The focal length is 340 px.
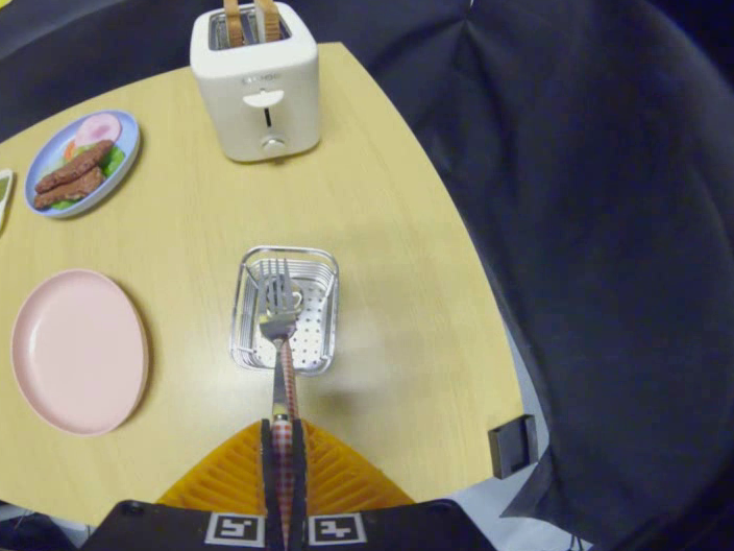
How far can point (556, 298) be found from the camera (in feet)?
2.77

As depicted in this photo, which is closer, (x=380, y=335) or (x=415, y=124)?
(x=380, y=335)

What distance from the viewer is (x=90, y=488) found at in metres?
0.20

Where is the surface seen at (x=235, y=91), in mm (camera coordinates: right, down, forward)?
(-113, -203, 255)

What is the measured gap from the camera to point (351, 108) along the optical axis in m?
0.45

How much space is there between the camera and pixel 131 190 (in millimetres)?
350

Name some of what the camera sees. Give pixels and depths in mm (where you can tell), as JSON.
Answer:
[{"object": "wire cutlery holder", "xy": [320, 314]}, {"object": "pink plate", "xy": [78, 352], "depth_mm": 263}, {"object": "fork", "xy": [273, 289]}, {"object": "white toaster", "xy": [255, 86], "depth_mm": 257}]

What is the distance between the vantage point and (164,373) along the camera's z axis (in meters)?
0.28

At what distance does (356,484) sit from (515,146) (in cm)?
89.7

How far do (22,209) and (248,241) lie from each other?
1.342 feet

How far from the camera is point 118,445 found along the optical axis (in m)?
0.24

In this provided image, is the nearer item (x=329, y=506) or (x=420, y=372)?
(x=329, y=506)

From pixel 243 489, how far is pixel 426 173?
435 millimetres

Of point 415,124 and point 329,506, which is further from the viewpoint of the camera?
point 415,124

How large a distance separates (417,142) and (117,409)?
54.2cm

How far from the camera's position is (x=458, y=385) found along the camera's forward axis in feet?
1.08

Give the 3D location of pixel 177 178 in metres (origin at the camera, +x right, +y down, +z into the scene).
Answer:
(-0.236, -0.147, 0.367)

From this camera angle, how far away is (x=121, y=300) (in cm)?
28.3
